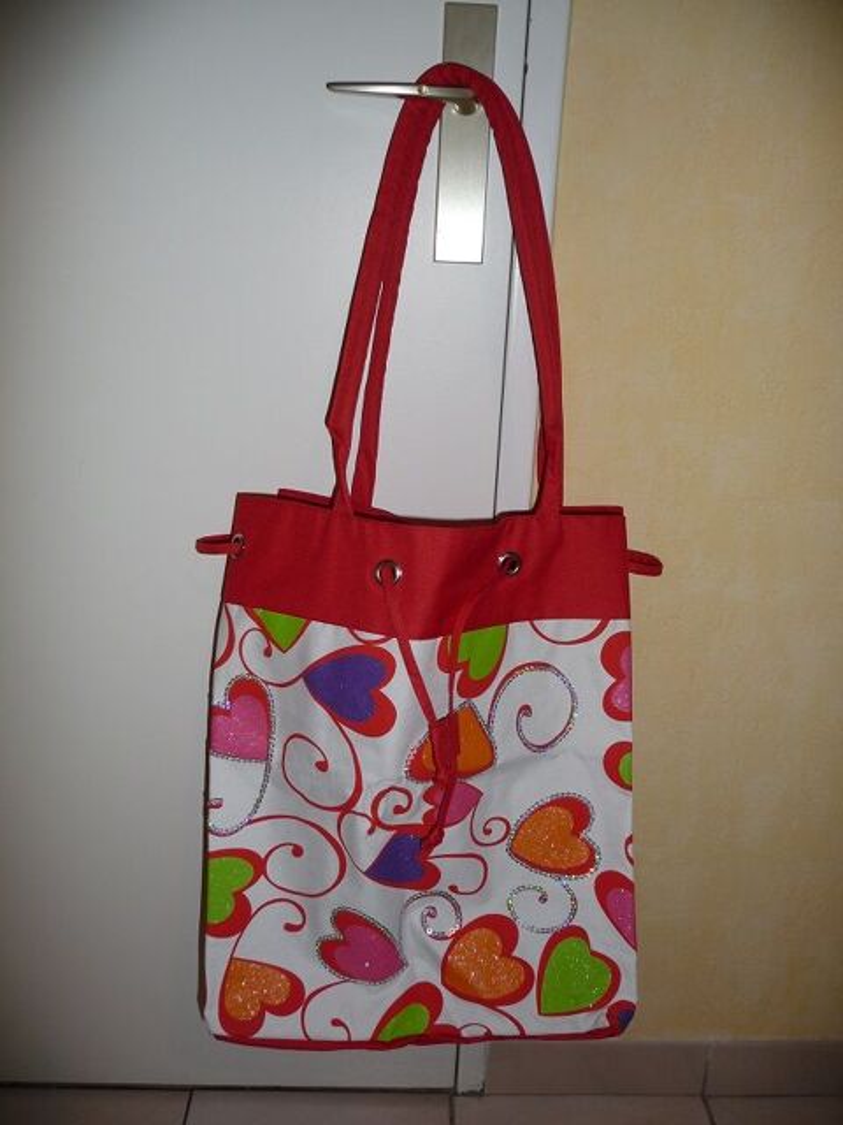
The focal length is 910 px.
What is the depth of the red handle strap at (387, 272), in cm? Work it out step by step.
Edges: (439, 64), (547, 513)
True span ≈ 39.3 cm
Apparent span = √((547 - 439)² + (513 - 64)²) = 462 px
Depth = focal length × true span / apparent span = 910 × 39.3 / 462 = 77.4 cm
